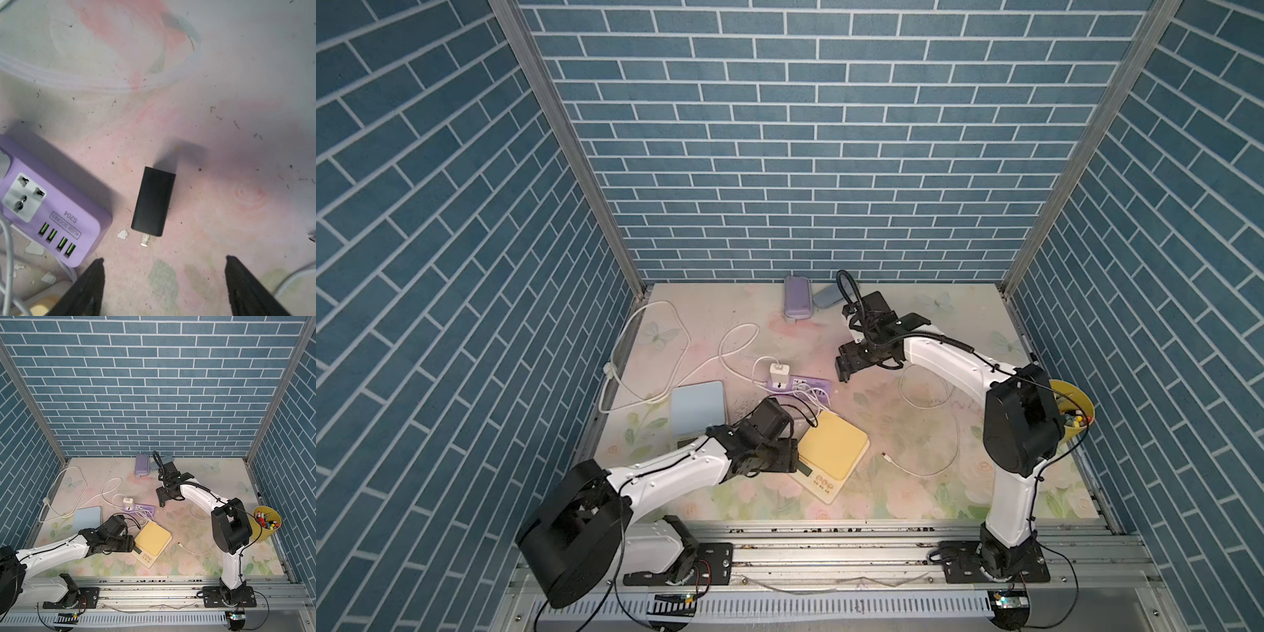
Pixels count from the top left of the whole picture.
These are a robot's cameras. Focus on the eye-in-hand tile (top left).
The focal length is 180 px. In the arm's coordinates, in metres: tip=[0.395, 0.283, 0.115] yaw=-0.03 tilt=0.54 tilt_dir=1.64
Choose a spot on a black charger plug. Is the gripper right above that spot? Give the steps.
Black charger plug: at (153, 202)
Spot straight below the gripper: (167, 221)
Offset right in the picture ≈ -0.011 m
Offset up in the picture ≈ 0.025 m
Picture right, in the arm's axes = (cos(yaw), sin(yaw)) = (cos(-0.03), sin(-0.03)) = (1.000, -0.030)
Picture up, in the arm's axes = (-sin(yaw), cos(yaw)) = (0.030, 1.000)
Move = offset right × picture right + offset up × picture up = -0.011 × (1.000, -0.030) + 0.025 × (0.030, 1.000) = (-0.010, 0.025) m
New position = tip + move = (0.395, 0.283) + (-0.010, 0.025) = (0.385, 0.308) m
Length of the move = √((-0.010)² + 0.025²) = 0.027 m
Lined up (within 0.02 m)? 0.027 ≥ 0.02, so no
